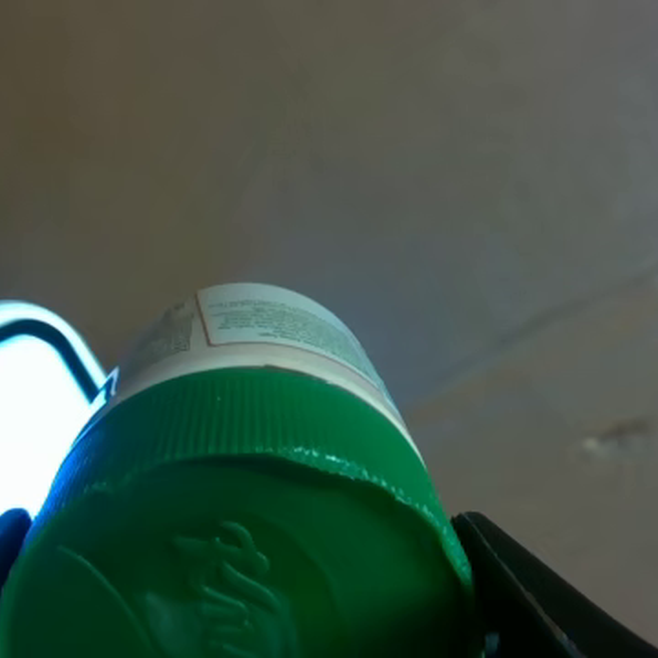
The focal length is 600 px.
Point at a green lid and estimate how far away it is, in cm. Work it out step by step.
Pixel: (240, 536)
Edges: (42, 513), (442, 511)
Apparent size = √((442 − 42)² + (513 − 511)²) = 400 px
Real size ≈ 5.0 cm
Distance = focal length × real size / apparent size = 600 × 5.0 / 400 = 7.5 cm
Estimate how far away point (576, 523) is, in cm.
19.7
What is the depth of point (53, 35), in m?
0.276
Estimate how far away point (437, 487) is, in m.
0.215
